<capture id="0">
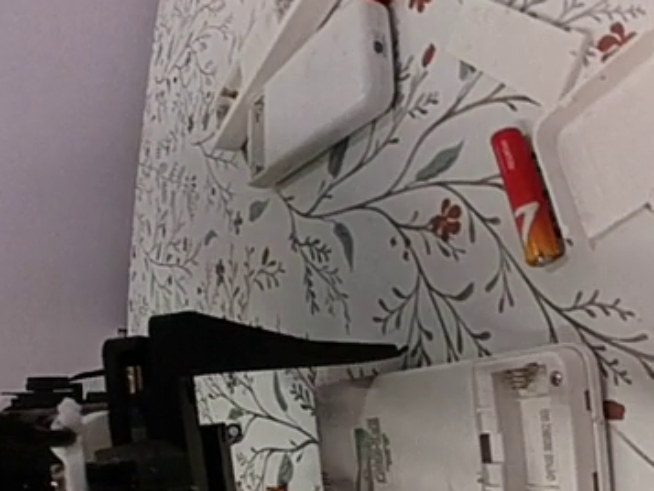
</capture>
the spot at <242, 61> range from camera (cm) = 36.0
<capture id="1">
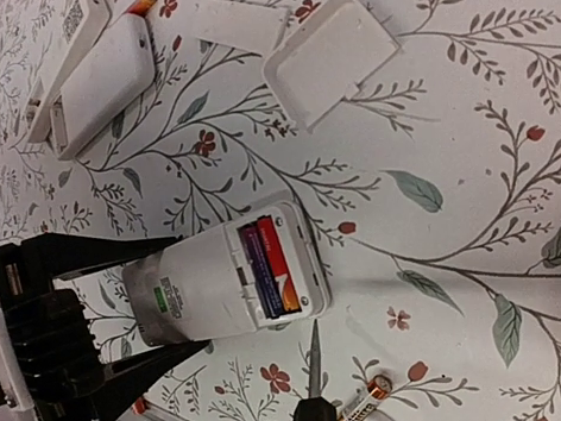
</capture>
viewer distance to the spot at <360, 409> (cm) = 16.5
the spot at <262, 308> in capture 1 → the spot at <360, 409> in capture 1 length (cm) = 6.5
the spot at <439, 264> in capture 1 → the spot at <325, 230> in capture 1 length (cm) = 5.3
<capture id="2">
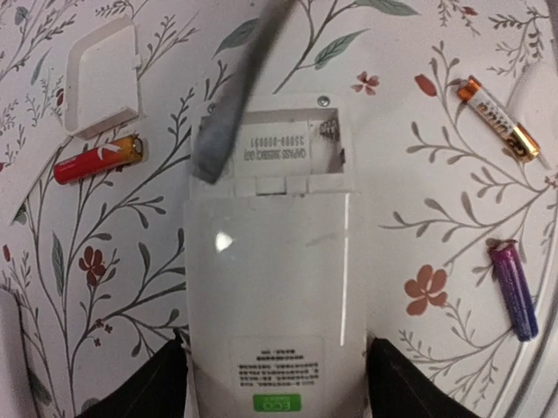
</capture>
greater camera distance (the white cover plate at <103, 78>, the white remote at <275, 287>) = white cover plate
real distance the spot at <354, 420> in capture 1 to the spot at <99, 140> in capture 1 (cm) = 25.0
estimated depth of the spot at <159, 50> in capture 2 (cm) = 11.4
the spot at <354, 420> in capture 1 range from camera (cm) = 17.0
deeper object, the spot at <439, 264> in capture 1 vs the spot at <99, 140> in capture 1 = spot at <99, 140> in capture 1
